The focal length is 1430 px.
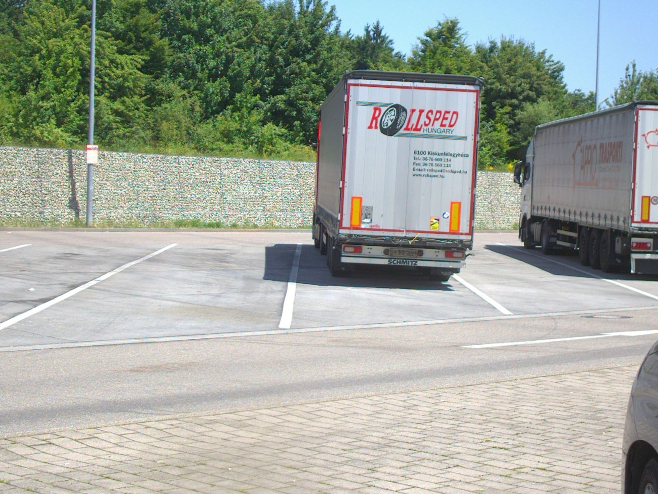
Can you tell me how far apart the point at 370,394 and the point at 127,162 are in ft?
128

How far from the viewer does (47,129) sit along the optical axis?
50.1 m

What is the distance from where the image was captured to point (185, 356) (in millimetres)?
14989

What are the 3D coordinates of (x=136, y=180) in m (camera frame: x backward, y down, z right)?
(-49.94, -2.30, -6.73)

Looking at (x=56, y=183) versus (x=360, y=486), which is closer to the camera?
(x=360, y=486)

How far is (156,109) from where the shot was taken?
53629mm

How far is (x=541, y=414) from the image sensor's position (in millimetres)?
10080

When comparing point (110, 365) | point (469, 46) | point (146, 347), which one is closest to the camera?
point (110, 365)

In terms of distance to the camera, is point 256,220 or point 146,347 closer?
point 146,347

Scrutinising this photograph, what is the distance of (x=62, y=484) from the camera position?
286 inches

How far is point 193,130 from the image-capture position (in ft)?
179

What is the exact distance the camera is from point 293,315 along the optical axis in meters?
20.7

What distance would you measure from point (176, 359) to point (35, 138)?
1431 inches

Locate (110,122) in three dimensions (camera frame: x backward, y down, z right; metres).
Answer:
(-51.90, -4.51, -7.96)

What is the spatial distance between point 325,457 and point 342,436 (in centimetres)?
72

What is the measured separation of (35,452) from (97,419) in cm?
213

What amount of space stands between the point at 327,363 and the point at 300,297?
9390 mm

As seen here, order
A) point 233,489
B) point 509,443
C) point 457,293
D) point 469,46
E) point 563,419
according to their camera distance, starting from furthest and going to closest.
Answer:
point 469,46 → point 457,293 → point 563,419 → point 509,443 → point 233,489

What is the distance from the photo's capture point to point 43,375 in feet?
42.6

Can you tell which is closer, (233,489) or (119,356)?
(233,489)

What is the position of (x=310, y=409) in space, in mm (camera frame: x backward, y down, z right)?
(-9828, 1106, -129)

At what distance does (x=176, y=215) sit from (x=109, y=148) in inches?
165

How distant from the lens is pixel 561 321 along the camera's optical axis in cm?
2125
